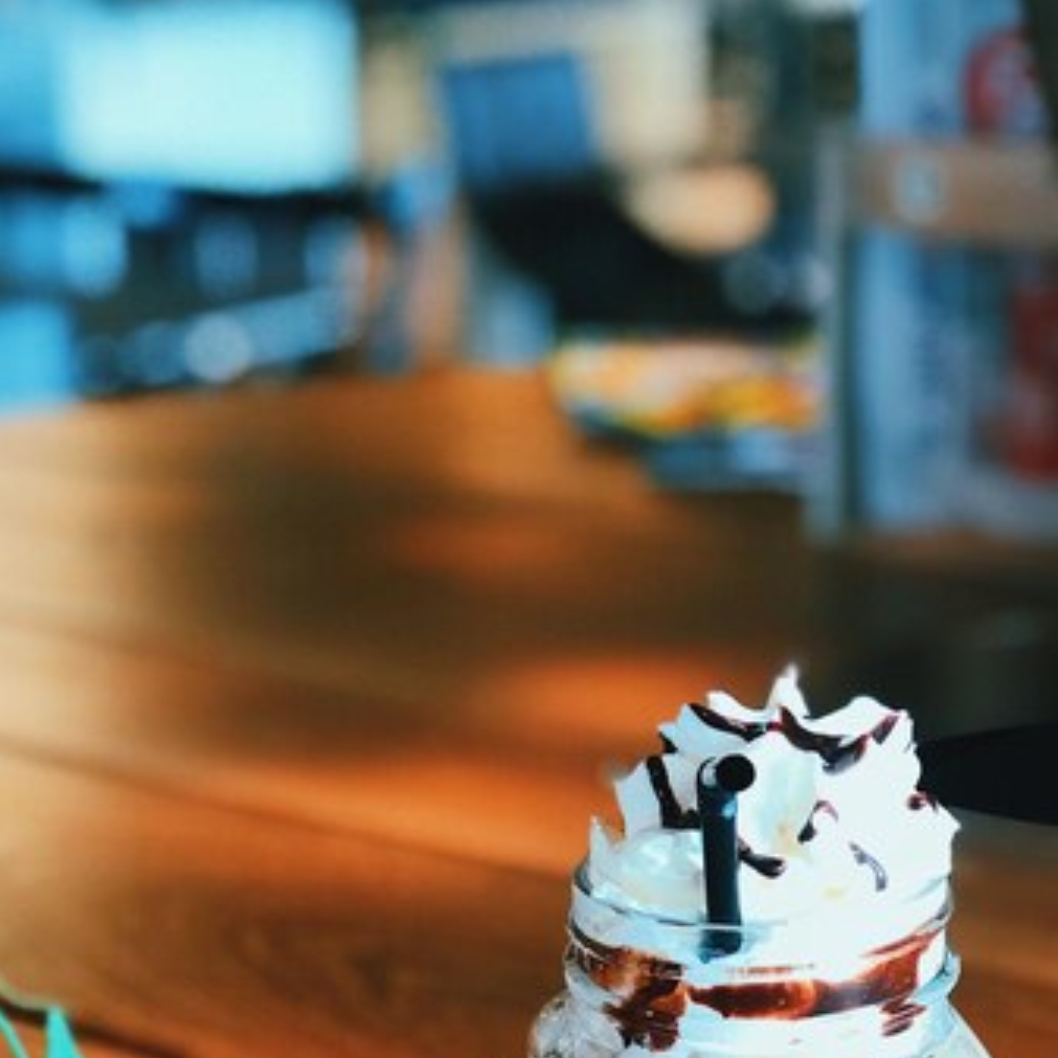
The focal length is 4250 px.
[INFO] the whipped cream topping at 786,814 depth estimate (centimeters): 80
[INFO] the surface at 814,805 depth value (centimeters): 80
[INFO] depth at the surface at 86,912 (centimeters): 134
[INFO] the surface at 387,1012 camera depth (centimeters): 122
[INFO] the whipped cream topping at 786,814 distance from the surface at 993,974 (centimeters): 44
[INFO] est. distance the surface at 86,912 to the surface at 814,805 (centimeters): 57
